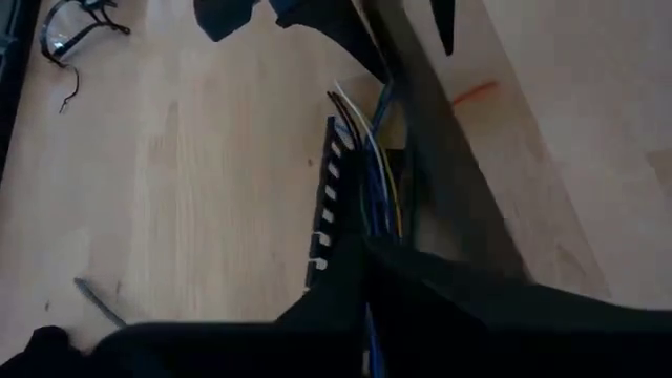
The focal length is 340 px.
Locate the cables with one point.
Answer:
(370, 167)

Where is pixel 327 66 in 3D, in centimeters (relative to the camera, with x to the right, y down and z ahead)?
(-0.9, -9.6, 26.0)

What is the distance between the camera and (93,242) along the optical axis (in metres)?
0.277

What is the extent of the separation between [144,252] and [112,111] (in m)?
0.153

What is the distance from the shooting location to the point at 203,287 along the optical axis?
234 mm

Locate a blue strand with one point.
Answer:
[374, 349]

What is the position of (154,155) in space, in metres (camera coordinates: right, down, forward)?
(-0.155, -0.030, 0.286)

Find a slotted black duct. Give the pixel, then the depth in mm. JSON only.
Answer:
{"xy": [322, 214], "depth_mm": 213}

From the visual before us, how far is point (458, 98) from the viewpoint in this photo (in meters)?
0.220

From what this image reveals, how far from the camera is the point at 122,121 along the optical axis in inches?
12.28

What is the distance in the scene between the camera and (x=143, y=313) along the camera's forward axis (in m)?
0.242

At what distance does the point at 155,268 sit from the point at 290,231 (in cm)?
11.0

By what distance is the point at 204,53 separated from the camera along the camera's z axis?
0.307 m

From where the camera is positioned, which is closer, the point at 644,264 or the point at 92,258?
the point at 644,264

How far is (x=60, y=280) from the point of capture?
27.5 centimetres

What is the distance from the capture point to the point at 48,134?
339 mm

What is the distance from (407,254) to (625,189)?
159 mm

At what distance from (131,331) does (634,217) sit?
22.0 cm

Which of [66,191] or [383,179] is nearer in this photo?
[383,179]

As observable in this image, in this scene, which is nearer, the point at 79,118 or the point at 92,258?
the point at 92,258
